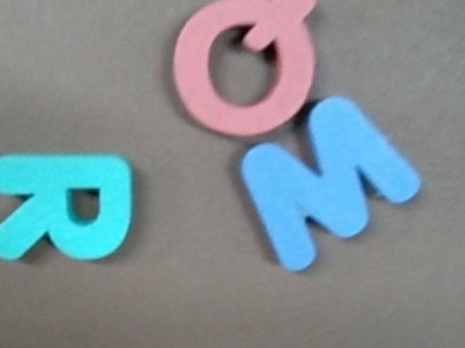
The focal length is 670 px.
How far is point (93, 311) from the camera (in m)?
0.172
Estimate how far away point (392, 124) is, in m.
0.163
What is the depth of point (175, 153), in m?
0.165
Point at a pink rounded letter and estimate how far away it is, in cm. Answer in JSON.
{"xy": [273, 19], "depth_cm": 15.2}
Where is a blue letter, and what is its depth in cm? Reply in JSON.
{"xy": [289, 194], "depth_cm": 15.9}
